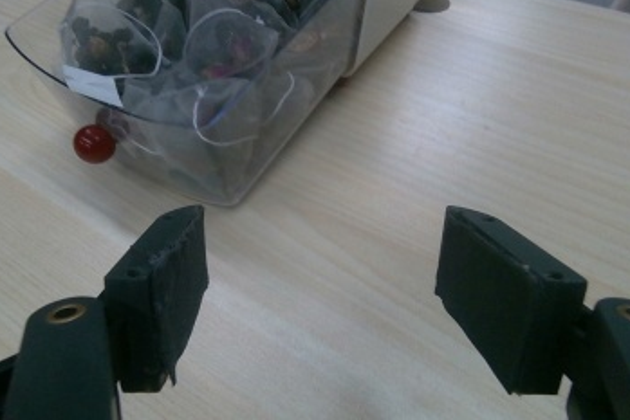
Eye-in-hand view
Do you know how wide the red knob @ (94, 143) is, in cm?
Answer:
About 1.8 centimeters.
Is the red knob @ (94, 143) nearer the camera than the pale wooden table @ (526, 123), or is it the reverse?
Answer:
Closer: the red knob
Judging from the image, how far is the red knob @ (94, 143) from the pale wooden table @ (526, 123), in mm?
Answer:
I get 243 millimeters.
